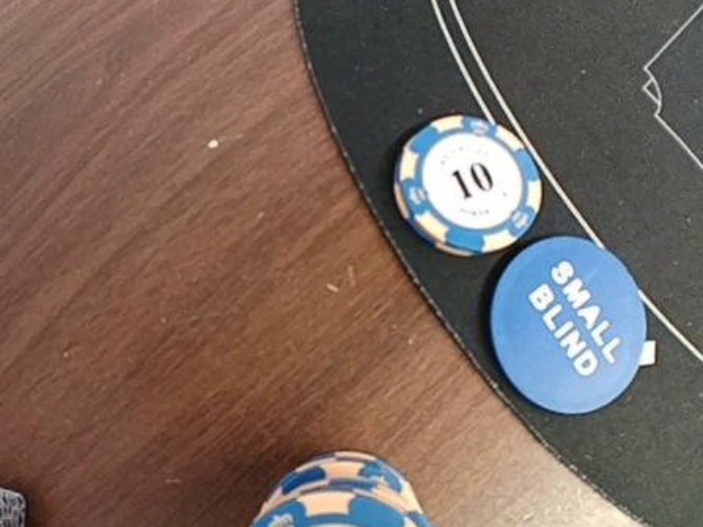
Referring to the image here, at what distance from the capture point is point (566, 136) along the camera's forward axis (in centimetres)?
15.4

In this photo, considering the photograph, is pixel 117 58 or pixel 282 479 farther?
pixel 117 58

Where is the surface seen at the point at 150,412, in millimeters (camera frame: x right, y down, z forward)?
(-54, 40, 132)

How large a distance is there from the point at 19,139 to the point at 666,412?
0.728 ft

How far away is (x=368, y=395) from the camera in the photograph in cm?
13.5

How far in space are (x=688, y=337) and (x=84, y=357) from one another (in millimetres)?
179

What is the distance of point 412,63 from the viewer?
6.23 inches

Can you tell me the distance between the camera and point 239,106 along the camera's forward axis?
6.09 inches

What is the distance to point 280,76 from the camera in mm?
158

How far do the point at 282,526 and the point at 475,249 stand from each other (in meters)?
0.085

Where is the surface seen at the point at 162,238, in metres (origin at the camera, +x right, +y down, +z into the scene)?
(-0.053, -0.008, 0.144)

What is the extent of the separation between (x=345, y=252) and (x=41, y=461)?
4.20 inches

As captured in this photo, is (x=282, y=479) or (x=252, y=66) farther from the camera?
(x=252, y=66)

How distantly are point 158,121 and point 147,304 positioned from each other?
0.057m

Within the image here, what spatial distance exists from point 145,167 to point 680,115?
0.180 metres

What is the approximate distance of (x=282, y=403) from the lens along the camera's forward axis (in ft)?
0.439

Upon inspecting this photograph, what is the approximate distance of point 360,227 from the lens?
5.76 inches

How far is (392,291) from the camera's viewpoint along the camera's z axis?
5.60 inches

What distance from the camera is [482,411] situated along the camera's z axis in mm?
135

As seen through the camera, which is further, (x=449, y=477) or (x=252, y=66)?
(x=252, y=66)

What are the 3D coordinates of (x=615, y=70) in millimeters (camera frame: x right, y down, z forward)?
(92, -68, 162)
